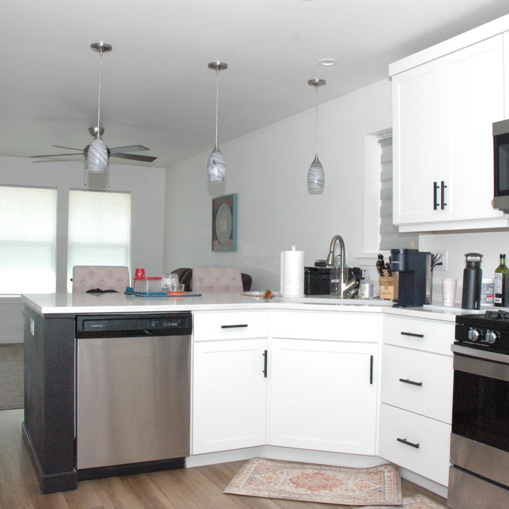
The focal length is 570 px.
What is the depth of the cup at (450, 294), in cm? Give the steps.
Edges: (449, 278), (449, 306)
True size ≈ 15.2 cm
Size in pixels = 306 - 278 = 28 px
Distance from the camera = focal length × true size / size in pixels = 570 × 15.2 / 28 = 309.4 cm
